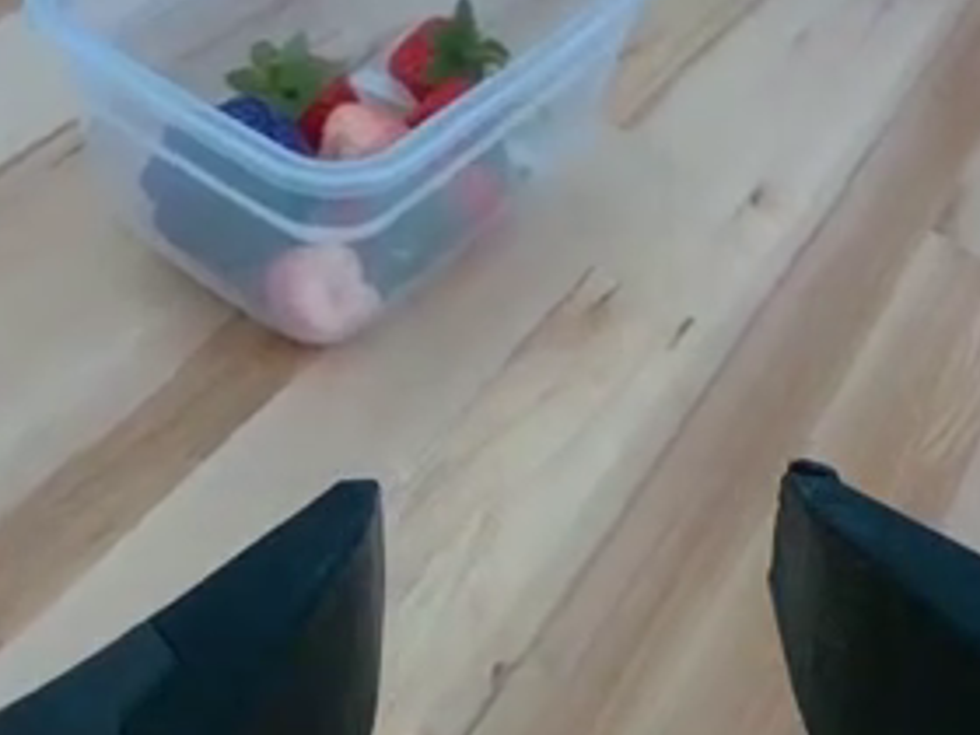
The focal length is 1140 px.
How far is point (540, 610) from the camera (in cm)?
28.6
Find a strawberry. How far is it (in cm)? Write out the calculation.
Position in the image: (442, 50)
Endpoints: (401, 82), (481, 32)
Size in pixels = √((481 − 401)² + (82 − 32)²) = 94 px
Real size ≈ 3.3 cm
Distance = focal length × real size ÷ size in pixels = 1140 × 3.3 ÷ 94 = 40.0 cm
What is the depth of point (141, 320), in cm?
33.1
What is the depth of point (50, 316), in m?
0.33
